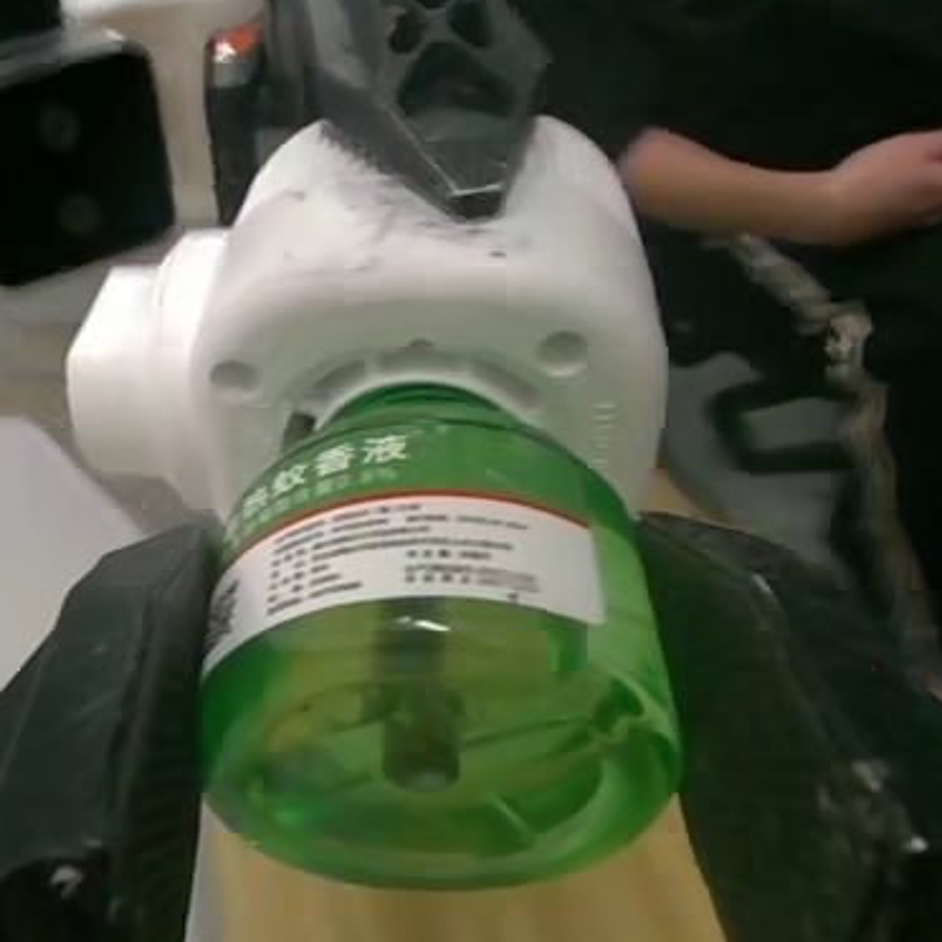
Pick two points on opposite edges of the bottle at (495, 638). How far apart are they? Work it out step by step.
True size: about 3.5 cm
Edge pixels: (208, 638), (659, 638)
Size in pixels = 659 - 208 = 451 px
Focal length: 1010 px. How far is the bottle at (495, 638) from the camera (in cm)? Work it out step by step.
Distance = focal length * true size / size in pixels = 1010 * 3.5 / 451 = 7.8 cm
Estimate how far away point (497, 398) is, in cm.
10.4
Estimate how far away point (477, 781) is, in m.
0.081
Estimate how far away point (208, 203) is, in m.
0.195
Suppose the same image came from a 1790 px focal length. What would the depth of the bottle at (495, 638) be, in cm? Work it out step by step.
Distance = focal length * true size / size in pixels = 1790 * 3.5 / 451 = 13.9 cm
